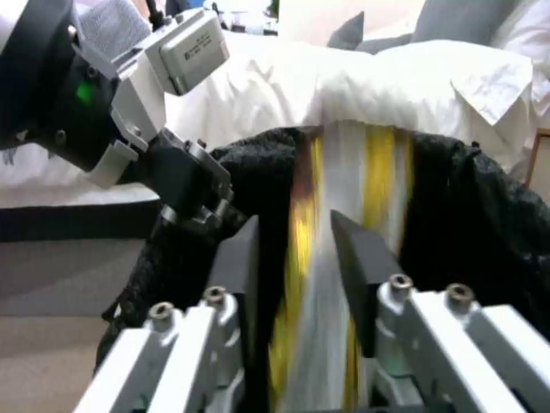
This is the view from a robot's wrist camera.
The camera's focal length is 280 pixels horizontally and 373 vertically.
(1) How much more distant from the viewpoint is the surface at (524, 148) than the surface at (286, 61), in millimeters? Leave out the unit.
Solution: 200
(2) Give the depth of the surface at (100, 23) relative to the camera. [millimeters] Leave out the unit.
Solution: 559
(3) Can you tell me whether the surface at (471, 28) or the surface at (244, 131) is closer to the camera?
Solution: surface at (244, 131)
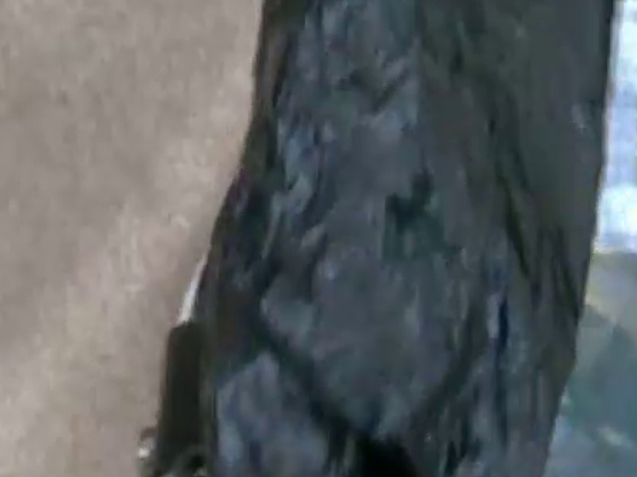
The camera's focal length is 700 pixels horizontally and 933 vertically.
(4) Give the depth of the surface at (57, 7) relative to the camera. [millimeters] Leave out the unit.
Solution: 334
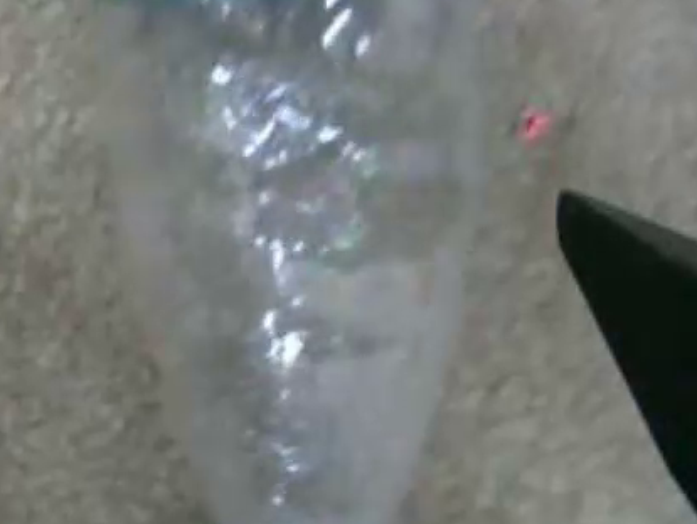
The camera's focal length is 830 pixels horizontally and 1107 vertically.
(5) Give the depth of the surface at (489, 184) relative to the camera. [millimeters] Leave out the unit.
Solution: 172
